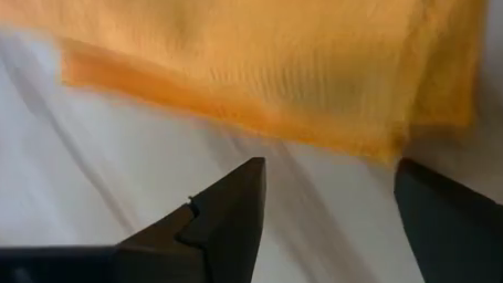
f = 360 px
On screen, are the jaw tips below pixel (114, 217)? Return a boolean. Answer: False.
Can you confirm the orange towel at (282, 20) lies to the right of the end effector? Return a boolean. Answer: false
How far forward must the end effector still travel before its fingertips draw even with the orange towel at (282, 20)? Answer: Close to 1.6 centimeters.
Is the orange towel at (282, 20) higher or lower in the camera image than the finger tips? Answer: The orange towel at (282, 20) is higher in the camera image.
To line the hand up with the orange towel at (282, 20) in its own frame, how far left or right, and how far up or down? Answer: Shift 1.5 centimeters to the left and 4.4 centimeters up.
